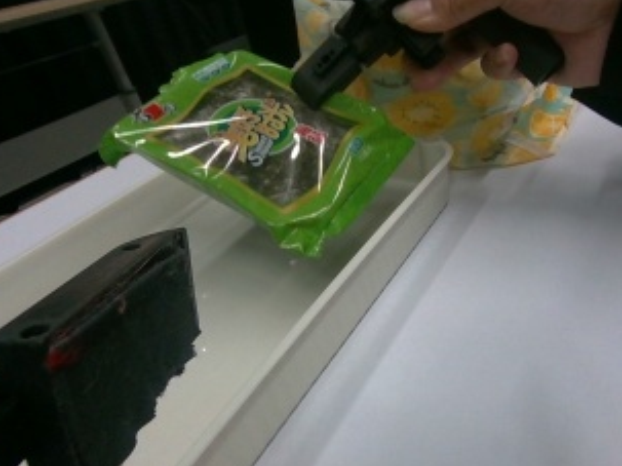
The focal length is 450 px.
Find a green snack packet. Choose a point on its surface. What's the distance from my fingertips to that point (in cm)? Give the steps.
Where the fingertips would meet: pixel (409, 261), depth: about 11.4 cm
Green snack packet: pixel (290, 163), depth: about 25.0 cm
Forward = object depth - fingertip depth = 25.0 - 11.4 = 13.6 cm
Right of the fingertips: about -5.5 cm
Down from the fingertips: about -4.6 cm
Straight-line distance = sqrt(forward^2 + right^2 + down^2) = sqrt(13.6^2 + (-5.5)^2 + (-4.6)^2) = 15.4 cm
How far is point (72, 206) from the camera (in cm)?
39.9
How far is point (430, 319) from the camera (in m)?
0.23
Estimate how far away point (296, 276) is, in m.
0.27
